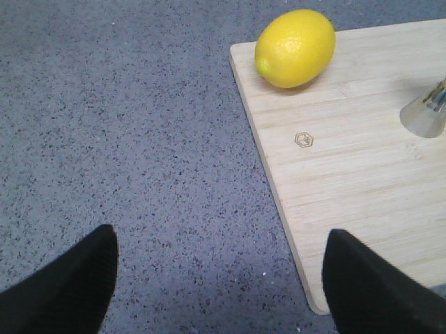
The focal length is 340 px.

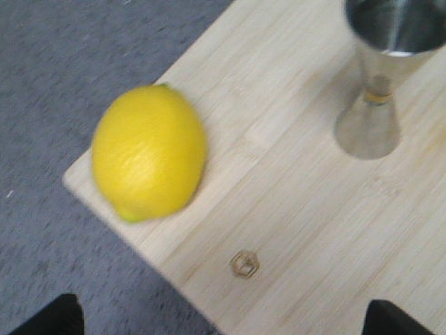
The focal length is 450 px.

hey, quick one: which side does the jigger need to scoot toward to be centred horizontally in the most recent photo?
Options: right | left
left
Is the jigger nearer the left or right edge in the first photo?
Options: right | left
right
